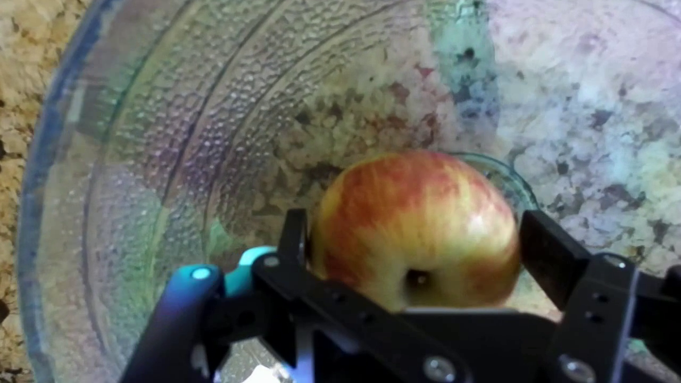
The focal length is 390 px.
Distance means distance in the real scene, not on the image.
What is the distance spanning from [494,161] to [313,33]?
0.109m

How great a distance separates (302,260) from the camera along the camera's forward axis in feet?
0.428

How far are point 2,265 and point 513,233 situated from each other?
10.87 inches

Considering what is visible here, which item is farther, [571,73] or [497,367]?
[571,73]

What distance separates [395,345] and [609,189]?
178 mm

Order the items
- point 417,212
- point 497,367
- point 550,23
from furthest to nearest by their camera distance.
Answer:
point 550,23
point 417,212
point 497,367

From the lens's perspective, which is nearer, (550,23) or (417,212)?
(417,212)

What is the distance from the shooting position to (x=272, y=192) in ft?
0.675

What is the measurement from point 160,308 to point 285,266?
1.33 inches

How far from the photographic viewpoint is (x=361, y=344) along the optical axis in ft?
0.254

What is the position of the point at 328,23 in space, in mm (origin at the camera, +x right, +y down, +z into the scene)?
(-7, -79, 181)

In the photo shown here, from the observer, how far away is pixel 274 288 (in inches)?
4.08

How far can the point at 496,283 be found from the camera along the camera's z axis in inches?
5.54

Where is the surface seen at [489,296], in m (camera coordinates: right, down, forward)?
(0.053, 0.038, 0.143)

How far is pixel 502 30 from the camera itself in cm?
18.0

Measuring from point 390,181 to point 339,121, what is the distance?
0.065m

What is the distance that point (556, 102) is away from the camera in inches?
7.39

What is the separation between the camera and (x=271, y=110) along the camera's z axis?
0.631 ft

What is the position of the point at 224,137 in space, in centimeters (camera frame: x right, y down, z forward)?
(-5.8, -2.7, 19.2)

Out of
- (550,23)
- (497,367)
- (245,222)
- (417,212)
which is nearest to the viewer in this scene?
(497,367)

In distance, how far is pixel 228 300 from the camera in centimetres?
11.0

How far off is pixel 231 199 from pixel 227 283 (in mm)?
99

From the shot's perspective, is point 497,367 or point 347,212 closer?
point 497,367
